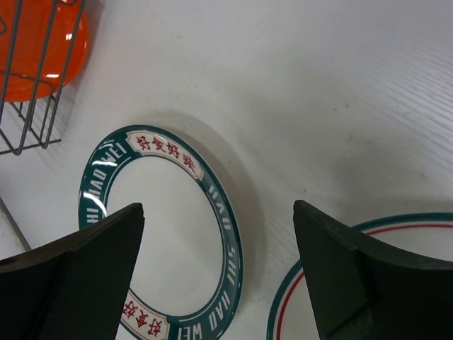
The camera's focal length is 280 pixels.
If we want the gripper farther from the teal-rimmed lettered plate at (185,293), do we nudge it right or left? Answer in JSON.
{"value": "right"}
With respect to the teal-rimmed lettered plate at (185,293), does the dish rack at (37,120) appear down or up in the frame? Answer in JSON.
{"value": "up"}
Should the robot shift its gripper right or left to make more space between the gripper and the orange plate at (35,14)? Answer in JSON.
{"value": "right"}
